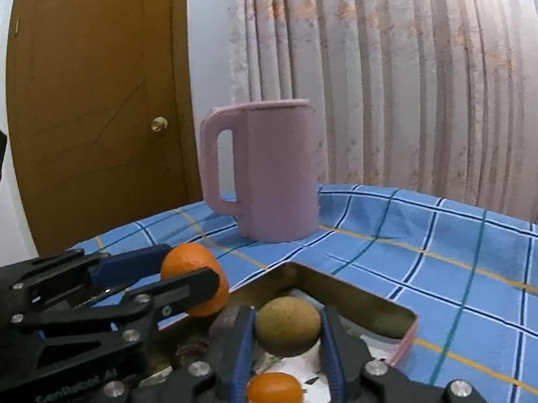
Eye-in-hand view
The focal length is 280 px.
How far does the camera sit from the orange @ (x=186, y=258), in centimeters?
15.8cm
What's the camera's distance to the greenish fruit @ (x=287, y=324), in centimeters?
10.6cm
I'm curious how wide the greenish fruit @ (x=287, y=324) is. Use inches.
1.0in
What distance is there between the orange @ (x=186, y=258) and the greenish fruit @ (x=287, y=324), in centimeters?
8.1cm
